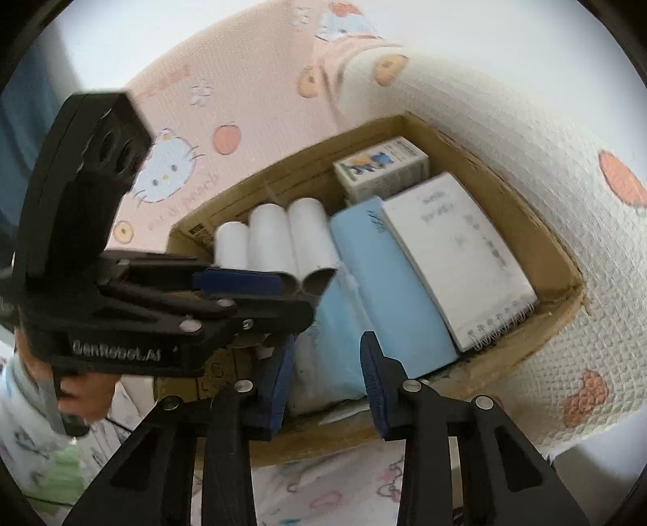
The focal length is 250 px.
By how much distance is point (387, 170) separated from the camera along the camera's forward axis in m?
0.195

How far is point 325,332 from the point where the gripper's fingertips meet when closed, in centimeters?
5.0

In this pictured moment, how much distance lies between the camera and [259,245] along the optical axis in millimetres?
220

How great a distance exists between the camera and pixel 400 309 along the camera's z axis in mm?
167

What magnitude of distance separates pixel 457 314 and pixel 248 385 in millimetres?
135

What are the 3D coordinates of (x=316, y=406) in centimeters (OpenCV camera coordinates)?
(-0.5, 10.1, 16.4)

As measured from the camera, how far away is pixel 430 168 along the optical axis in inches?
8.04

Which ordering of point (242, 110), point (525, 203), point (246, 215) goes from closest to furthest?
point (525, 203) < point (246, 215) < point (242, 110)

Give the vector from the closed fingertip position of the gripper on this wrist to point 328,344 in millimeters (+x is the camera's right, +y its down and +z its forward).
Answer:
(3, 17, 44)

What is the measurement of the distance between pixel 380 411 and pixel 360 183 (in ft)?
0.572

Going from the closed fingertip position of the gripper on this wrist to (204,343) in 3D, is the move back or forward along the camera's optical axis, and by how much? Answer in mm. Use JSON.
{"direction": "back", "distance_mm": 49}

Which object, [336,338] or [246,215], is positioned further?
[246,215]

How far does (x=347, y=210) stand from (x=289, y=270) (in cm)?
7.2

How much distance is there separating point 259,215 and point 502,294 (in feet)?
0.744

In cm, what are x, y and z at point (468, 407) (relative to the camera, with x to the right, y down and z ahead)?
(5.0, 4.7, 6.5)

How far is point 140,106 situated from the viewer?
31.8 centimetres

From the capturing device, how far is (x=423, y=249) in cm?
16.5

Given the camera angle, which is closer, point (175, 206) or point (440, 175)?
point (440, 175)

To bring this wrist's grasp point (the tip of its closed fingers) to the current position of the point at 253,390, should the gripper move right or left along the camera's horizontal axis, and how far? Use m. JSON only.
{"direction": "left", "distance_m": 0.024}

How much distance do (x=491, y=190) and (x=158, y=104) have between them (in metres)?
0.565

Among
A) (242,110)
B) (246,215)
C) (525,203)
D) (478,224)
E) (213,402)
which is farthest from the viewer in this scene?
(242,110)

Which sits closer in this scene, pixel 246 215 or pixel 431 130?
pixel 431 130

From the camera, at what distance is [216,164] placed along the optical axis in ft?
1.510

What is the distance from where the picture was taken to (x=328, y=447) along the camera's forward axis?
10.3 centimetres

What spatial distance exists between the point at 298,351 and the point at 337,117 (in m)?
0.432

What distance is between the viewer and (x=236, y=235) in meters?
0.237

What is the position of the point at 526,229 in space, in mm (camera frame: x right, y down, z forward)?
(136, -27, 123)
